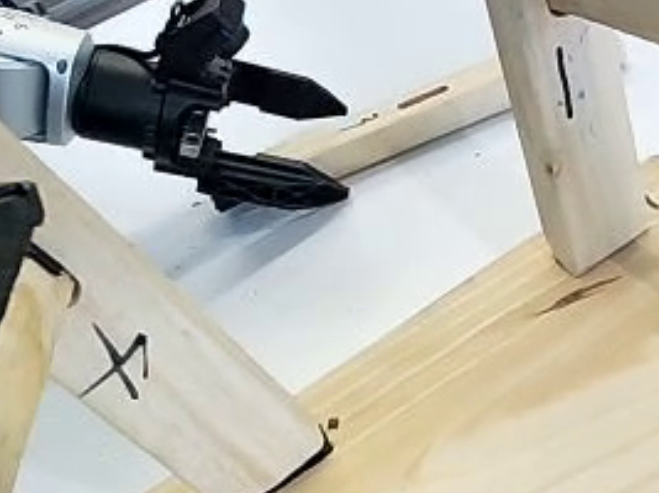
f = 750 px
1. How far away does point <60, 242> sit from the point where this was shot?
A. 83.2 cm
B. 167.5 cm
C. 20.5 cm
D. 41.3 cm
C
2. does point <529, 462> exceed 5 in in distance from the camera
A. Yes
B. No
A
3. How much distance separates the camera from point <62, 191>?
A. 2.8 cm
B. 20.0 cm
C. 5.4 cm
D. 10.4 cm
B
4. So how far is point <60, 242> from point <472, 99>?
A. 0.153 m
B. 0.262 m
B
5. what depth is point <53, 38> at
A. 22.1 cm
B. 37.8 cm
B
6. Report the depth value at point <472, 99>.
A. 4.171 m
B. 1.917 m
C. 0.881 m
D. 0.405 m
D
